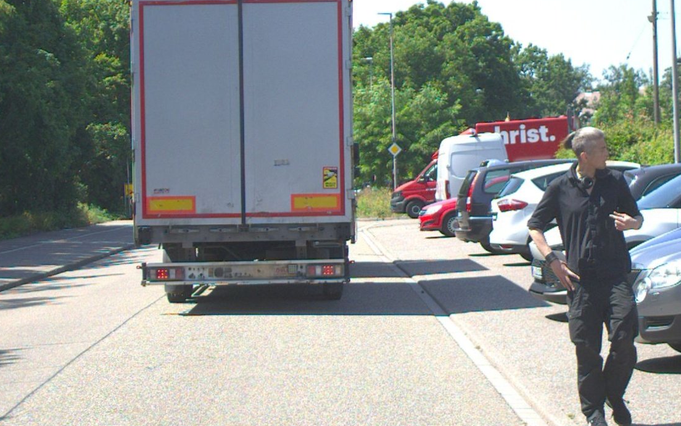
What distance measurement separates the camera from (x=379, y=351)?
19.2m

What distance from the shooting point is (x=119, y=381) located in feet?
53.8

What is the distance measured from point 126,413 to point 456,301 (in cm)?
1243

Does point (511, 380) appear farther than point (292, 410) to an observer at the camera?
Yes

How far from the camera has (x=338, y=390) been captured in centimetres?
1582

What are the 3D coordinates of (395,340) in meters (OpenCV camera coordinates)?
(0.54, 1.23, 20.61)

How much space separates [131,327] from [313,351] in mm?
3837

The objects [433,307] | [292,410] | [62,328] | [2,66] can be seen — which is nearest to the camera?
[292,410]

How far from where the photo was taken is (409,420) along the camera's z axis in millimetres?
13895

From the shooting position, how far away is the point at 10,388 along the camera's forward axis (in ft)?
53.0

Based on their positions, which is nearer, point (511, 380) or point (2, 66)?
point (511, 380)

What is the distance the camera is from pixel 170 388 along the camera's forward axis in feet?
52.1

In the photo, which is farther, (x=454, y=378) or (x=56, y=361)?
(x=56, y=361)

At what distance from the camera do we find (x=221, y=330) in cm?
2172

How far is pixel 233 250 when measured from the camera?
27.2 m

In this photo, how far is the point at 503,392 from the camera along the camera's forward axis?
1569cm

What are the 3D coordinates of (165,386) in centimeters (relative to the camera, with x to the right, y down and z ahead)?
(-133, 131, 1601)

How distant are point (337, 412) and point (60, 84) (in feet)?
185

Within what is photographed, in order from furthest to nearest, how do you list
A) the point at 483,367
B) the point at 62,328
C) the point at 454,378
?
the point at 62,328 > the point at 483,367 > the point at 454,378

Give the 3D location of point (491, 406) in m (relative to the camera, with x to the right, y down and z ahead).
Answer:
(1.05, 1.34, 14.79)

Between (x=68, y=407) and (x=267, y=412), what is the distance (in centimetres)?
144

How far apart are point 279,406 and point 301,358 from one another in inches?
143

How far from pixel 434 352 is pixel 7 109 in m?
51.1
